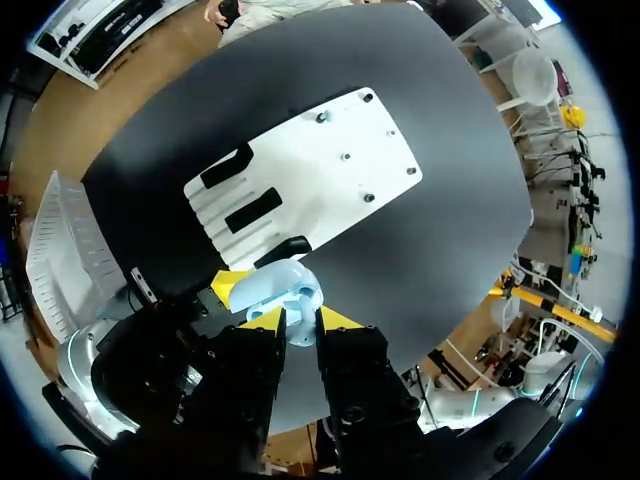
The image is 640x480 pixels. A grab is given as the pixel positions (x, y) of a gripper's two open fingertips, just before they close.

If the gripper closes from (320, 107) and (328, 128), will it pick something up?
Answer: Yes

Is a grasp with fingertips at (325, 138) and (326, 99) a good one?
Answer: Yes

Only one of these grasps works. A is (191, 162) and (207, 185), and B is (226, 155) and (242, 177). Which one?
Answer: B

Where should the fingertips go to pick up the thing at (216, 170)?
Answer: [[222, 154], [238, 183]]

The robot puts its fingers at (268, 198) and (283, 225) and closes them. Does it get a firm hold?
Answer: No

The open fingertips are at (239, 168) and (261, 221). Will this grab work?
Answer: No

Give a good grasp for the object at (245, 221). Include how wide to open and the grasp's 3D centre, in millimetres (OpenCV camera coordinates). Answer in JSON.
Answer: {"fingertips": [[245, 195], [264, 225]], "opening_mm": 43, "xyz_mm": [-63, -27, 243]}

